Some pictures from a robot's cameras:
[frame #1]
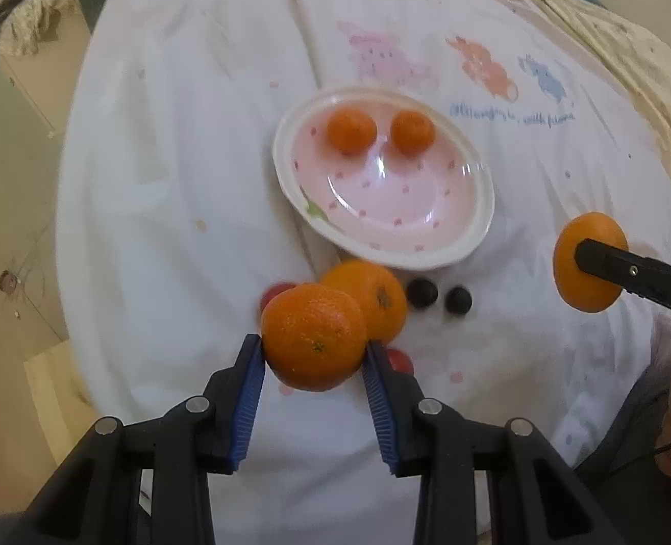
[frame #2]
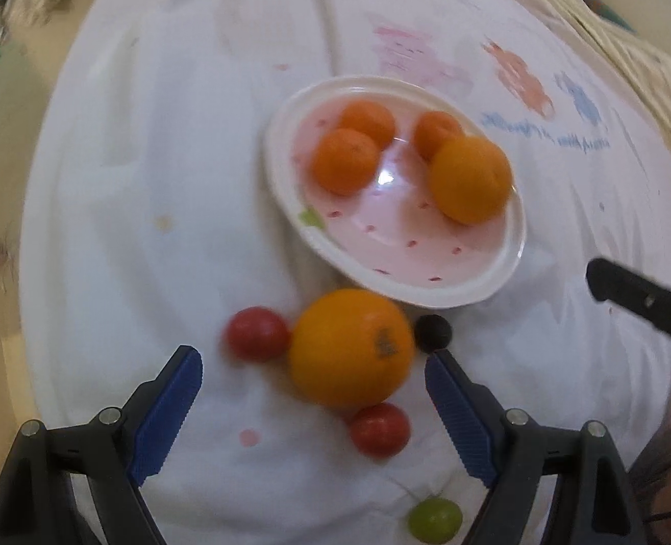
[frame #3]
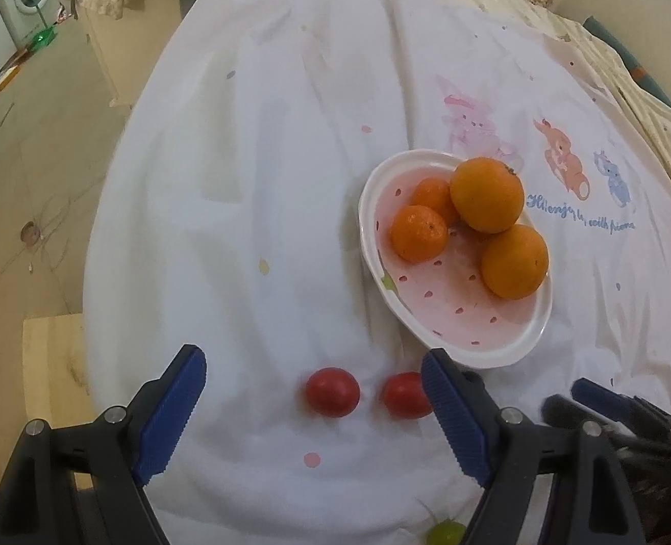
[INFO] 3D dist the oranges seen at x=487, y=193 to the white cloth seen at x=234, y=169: 181 millimetres
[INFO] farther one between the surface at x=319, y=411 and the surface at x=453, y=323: the surface at x=453, y=323
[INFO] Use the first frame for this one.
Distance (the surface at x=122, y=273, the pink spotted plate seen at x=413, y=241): 222 millimetres
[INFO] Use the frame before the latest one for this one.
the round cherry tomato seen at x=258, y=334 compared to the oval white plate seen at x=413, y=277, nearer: the round cherry tomato
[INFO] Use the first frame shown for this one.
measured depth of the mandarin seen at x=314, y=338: 107 millimetres
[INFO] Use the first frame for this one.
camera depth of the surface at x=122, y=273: 180 millimetres
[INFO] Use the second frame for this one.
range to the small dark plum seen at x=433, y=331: 182 millimetres
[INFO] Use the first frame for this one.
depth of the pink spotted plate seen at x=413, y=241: 251 millimetres
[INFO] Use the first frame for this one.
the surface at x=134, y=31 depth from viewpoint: 224 millimetres
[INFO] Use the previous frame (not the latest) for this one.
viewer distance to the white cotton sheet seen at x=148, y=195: 154 millimetres
